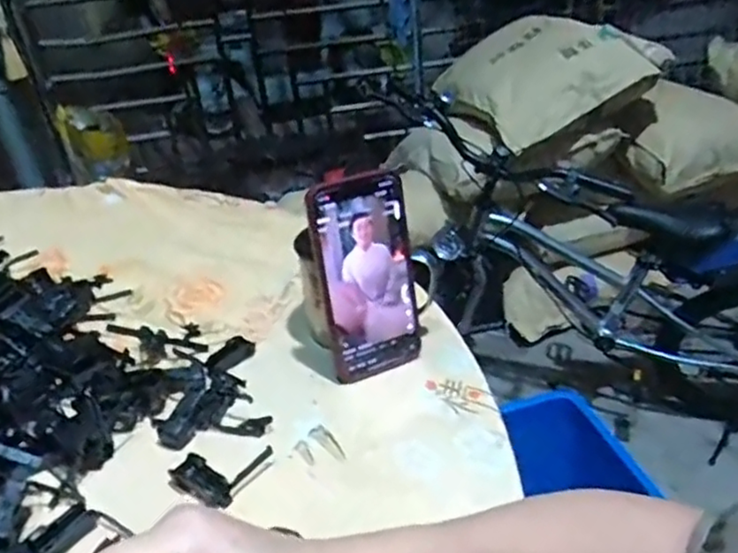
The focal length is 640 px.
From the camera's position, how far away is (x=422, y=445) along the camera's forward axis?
45.6cm

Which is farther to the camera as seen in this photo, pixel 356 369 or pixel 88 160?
pixel 88 160

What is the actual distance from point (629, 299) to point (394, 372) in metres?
1.160

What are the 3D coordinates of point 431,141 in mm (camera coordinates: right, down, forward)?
(176, -377, 1795)

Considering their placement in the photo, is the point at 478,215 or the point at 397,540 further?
the point at 478,215

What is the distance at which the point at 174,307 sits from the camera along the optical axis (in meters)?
0.642

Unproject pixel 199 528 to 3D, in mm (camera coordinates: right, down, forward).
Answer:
(-62, 91, 233)

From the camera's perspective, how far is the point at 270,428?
0.474m

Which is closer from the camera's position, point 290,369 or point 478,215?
point 290,369

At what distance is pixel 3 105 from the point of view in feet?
7.848

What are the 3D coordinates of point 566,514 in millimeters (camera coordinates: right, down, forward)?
(101, 122, 329)

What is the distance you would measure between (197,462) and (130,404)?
90 mm

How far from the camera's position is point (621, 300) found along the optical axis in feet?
5.007

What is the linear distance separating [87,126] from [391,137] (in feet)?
4.031

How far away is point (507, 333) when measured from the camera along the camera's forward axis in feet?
6.516

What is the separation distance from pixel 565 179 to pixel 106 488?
1.004 m

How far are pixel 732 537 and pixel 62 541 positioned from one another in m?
0.372

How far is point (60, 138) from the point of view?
2506 mm

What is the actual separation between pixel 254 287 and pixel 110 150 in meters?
2.079

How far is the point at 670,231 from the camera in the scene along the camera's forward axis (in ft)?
4.253

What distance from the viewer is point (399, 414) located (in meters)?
0.482

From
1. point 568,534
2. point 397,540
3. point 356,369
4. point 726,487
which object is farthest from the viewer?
point 726,487

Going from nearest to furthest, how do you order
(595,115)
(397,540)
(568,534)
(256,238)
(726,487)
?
(397,540)
(568,534)
(256,238)
(726,487)
(595,115)
